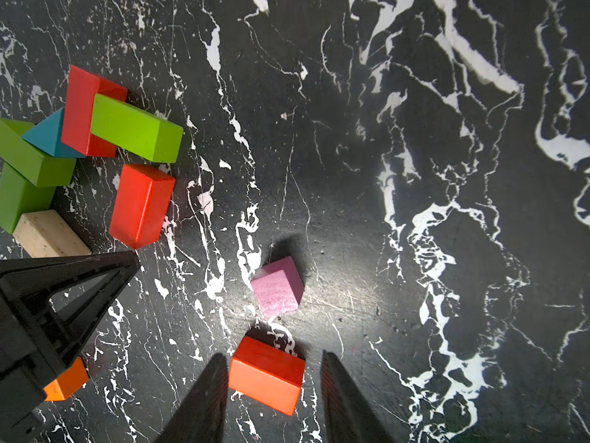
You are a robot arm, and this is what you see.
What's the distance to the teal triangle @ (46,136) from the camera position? 19.4 cm
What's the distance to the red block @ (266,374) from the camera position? 19.4 cm
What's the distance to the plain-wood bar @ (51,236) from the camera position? 22.1 cm
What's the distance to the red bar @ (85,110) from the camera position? 18.4 cm
